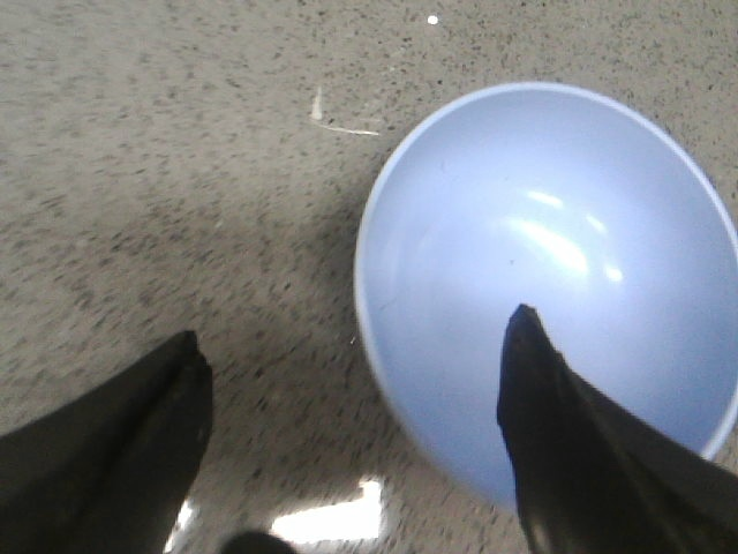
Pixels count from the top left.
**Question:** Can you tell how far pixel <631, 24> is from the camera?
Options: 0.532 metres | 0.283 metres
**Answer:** 0.283 metres

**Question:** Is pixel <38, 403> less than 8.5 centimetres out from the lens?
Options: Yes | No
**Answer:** No

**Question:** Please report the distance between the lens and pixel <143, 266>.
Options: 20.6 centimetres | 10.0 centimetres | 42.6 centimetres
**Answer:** 20.6 centimetres

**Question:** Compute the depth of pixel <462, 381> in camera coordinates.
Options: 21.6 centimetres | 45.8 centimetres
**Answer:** 21.6 centimetres

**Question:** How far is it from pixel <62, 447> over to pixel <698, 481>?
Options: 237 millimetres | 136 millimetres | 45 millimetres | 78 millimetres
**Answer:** 78 millimetres

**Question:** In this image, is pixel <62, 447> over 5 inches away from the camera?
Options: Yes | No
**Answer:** No

